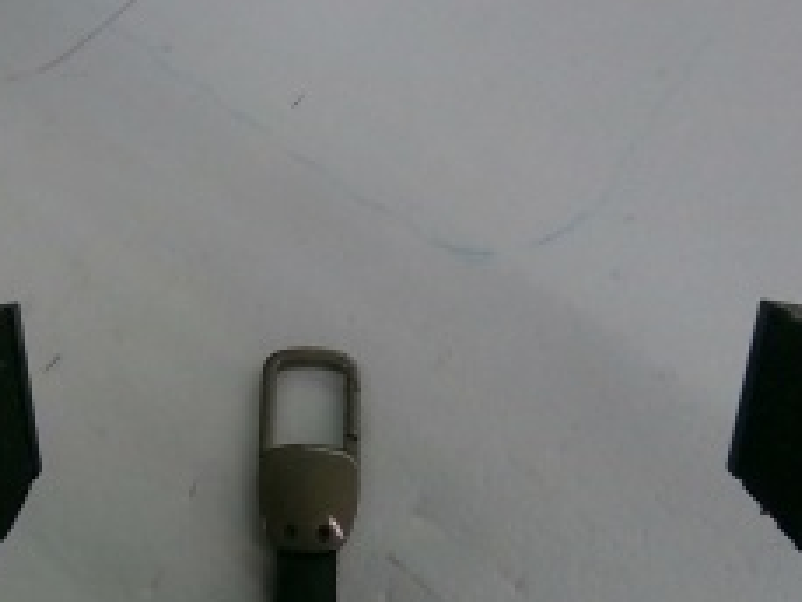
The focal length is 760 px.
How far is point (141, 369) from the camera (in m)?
0.168
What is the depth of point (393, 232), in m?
0.181
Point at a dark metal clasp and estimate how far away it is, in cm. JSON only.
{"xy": [309, 470], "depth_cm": 15.1}
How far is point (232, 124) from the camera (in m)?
0.191
